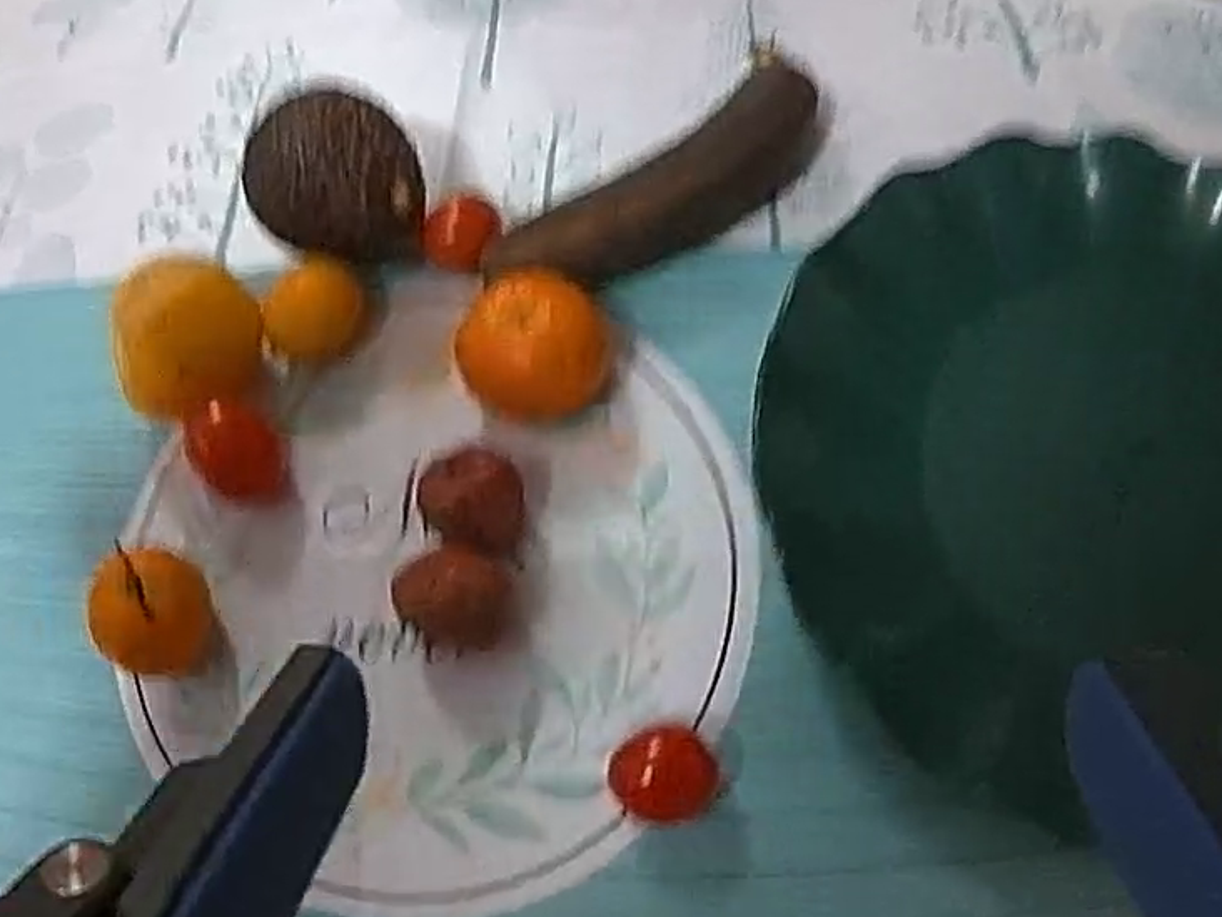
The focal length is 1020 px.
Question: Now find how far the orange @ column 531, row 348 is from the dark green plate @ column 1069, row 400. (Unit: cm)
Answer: Best guess: 16.5 centimeters.

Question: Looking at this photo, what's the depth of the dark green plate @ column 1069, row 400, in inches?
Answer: Somewhere near 12.1 inches.

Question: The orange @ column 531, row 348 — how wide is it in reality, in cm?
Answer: That'd be about 4.5 centimeters.

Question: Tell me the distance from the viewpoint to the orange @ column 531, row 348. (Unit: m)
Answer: About 0.289 meters from the camera.

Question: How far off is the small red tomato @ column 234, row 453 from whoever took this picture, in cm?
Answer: 28.1 centimeters.

